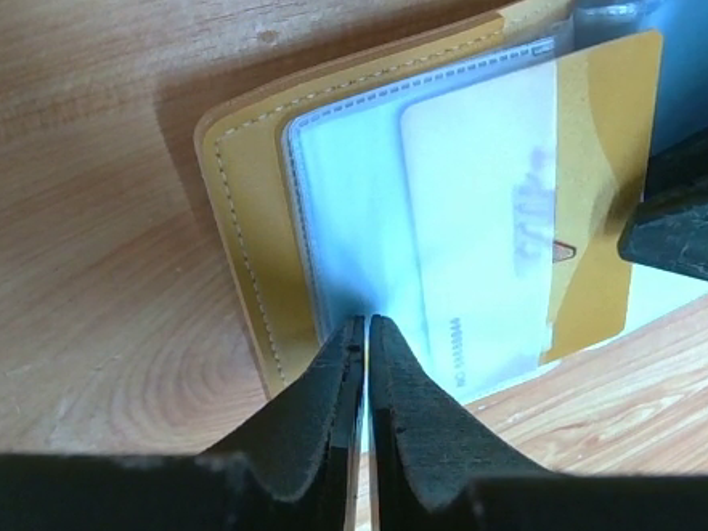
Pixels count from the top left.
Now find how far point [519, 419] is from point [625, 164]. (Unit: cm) 9.2 cm
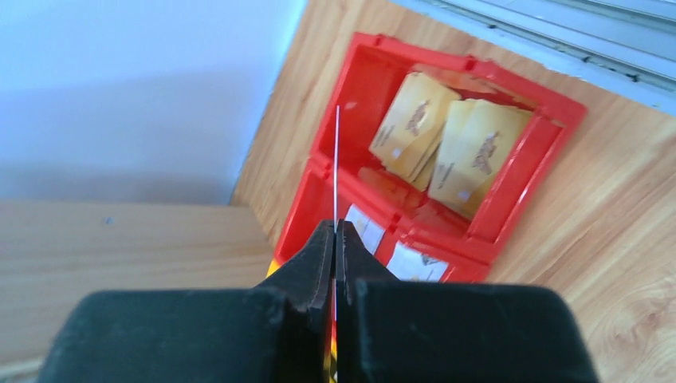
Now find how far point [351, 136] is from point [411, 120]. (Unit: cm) 6.1 cm
